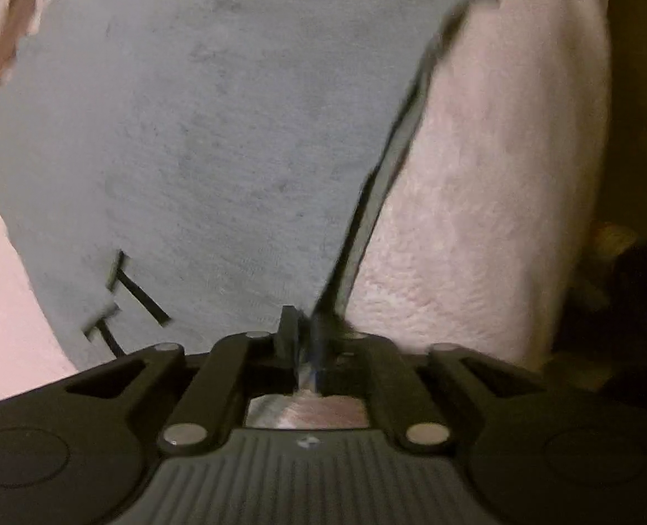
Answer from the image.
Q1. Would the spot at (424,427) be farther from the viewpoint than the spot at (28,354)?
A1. no

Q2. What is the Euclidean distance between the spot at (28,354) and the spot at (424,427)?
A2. 14.3 inches

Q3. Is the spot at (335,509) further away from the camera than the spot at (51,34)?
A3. no

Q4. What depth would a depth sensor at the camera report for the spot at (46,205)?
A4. 12.5 inches

